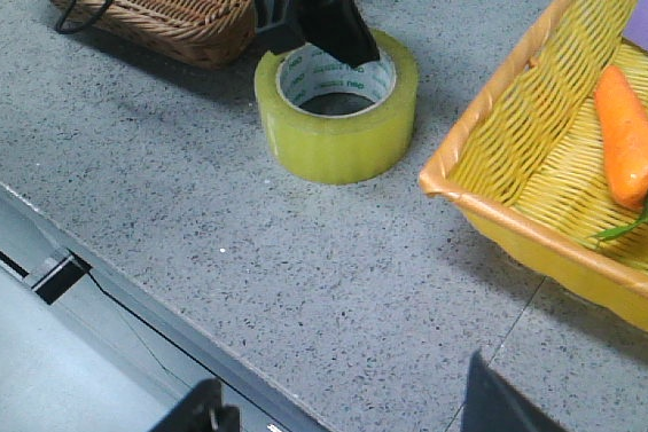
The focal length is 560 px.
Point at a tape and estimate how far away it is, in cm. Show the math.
Location: (322, 148)
Opposite edges: (263, 127), (415, 96)
Size in pixels = sqrt((415 - 263)^2 + (127 - 96)^2) = 155 px
True size: about 10.3 cm
Distance from the camera = focal length * true size / size in pixels = 560 * 10.3 / 155 = 37.2 cm
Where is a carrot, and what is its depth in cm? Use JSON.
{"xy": [641, 160], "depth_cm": 32.7}
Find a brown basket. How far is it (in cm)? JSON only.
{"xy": [203, 33], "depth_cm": 38.7}
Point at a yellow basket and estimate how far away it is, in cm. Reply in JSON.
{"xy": [518, 163], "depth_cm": 35.3}
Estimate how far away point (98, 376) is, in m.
1.26
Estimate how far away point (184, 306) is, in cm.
34.7
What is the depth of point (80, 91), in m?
0.46
